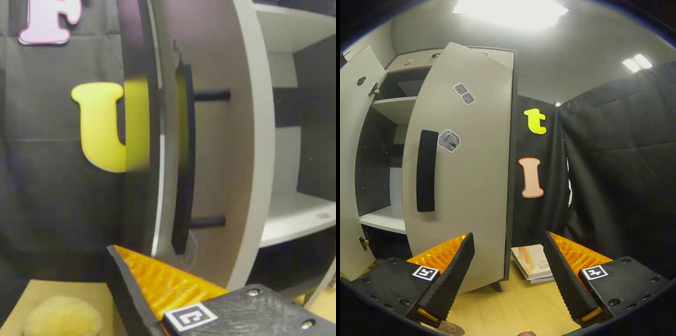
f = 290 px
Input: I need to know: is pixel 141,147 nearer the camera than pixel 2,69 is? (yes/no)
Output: Yes
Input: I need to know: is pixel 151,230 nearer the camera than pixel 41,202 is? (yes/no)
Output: Yes
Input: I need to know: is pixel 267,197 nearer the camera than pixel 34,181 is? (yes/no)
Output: Yes
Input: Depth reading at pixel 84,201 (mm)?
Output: Around 888 millimetres
